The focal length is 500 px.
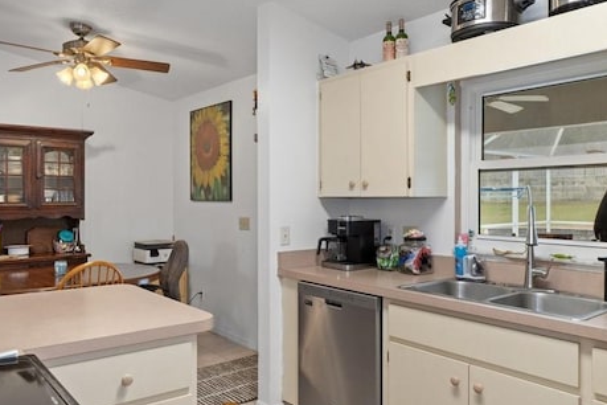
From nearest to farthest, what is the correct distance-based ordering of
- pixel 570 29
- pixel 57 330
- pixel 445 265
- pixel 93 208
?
pixel 57 330
pixel 570 29
pixel 445 265
pixel 93 208

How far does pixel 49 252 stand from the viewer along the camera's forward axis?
451 cm

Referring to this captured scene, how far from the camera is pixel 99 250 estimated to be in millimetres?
4841

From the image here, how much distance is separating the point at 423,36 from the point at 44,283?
2855mm

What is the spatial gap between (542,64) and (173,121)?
393 centimetres

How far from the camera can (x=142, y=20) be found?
3420mm

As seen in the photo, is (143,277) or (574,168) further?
(143,277)

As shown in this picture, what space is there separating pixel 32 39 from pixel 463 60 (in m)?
3.41

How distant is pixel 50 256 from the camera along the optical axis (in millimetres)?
4331

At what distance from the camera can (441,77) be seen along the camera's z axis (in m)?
2.57

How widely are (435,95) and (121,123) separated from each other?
337 cm

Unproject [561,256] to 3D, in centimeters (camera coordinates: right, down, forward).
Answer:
(120, 25, 245)

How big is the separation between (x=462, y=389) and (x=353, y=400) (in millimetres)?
627

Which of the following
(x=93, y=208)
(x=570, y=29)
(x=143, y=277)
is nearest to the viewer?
(x=570, y=29)

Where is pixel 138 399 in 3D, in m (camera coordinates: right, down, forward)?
(-0.48, 0.57, 1.40)

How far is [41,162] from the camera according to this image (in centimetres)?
430

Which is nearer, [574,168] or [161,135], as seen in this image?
[574,168]

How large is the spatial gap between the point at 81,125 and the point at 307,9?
9.23 feet

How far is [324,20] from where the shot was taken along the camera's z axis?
3118 mm

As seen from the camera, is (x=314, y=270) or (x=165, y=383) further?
(x=314, y=270)

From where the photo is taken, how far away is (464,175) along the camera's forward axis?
2865 millimetres

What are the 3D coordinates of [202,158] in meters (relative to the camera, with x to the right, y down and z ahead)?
(-0.99, -0.44, 4.89)

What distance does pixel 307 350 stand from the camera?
109 inches
